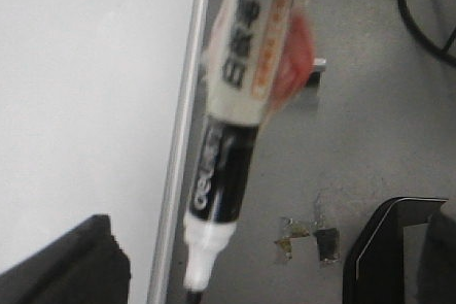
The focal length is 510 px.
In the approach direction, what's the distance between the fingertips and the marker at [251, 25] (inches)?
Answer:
1.5 in.
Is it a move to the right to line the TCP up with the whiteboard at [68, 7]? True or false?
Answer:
false
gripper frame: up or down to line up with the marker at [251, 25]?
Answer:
Move the gripper up.
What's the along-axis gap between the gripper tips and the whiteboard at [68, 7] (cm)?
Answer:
23.1 cm in the pointing direction.
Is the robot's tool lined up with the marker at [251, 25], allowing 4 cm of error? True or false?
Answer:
false
